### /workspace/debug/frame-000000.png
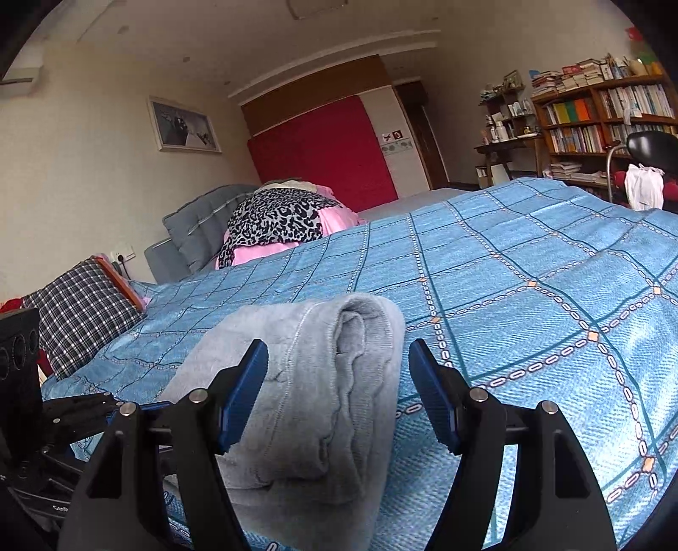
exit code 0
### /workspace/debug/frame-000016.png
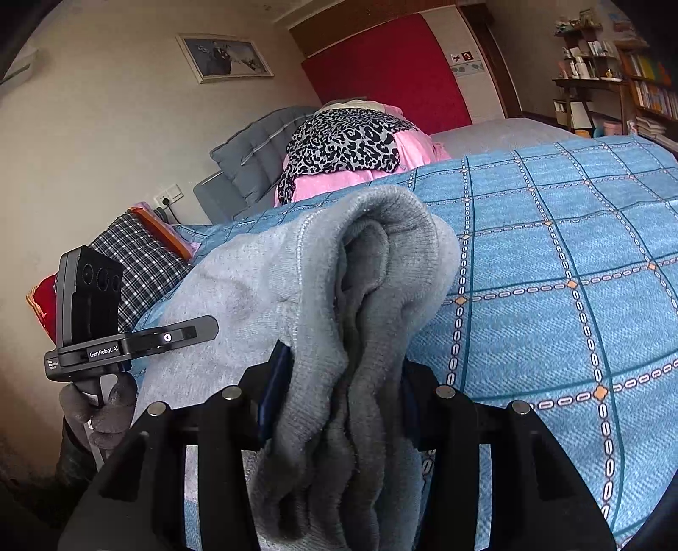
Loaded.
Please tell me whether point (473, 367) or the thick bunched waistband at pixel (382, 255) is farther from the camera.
Point (473, 367) is deeper.

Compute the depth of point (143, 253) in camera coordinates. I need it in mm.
Roughly 683 millimeters.

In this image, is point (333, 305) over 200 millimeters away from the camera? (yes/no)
no

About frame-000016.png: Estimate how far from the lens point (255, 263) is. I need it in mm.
That's 162 millimeters.

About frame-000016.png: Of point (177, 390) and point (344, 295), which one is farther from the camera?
Point (177, 390) is the farther one.

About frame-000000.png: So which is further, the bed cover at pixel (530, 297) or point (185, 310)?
Point (185, 310) is the more distant one.

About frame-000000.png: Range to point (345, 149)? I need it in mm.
I'd estimate 3381 millimeters.

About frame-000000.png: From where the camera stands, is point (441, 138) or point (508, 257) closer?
The nearer one is point (508, 257).

